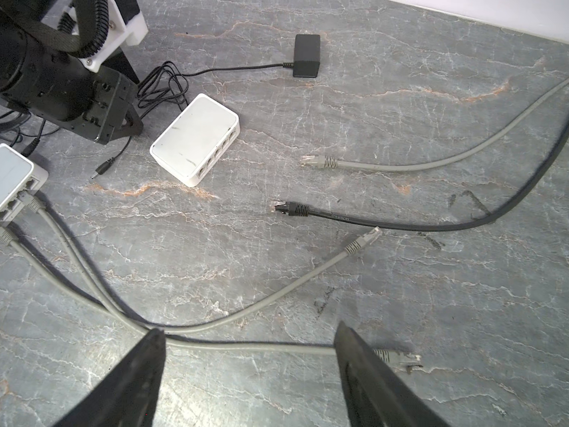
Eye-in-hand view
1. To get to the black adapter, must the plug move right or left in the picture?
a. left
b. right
b
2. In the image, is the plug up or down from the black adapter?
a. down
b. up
a
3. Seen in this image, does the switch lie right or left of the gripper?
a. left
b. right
a
